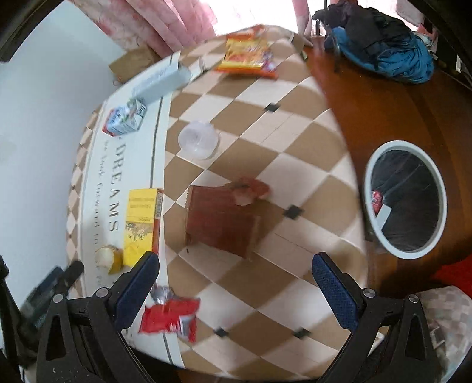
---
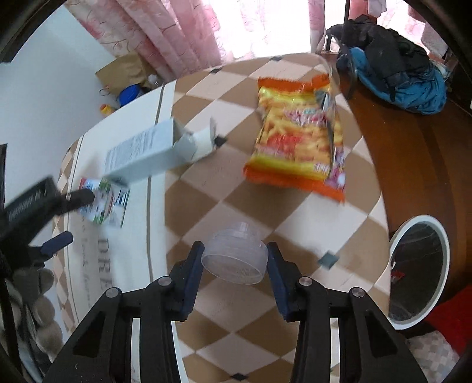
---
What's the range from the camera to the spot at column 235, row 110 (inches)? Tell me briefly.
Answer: Around 6.7 in.
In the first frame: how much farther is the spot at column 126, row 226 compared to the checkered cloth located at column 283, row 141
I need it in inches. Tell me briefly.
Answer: Roughly 1.1 in.
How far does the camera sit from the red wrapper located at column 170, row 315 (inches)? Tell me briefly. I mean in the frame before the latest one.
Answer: Roughly 5.7 in.
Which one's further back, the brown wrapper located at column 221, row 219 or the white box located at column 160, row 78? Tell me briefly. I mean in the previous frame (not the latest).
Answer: It would be the white box.
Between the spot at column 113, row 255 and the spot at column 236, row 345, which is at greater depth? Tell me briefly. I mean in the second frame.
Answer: The spot at column 113, row 255, I'd say.
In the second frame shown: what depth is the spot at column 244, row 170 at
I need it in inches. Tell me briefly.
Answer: Around 5.0 in.
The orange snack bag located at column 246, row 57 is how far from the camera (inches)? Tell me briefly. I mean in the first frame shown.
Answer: I'd estimate 7.8 in.
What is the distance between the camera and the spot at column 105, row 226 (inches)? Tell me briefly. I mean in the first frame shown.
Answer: That's 9.2 in.
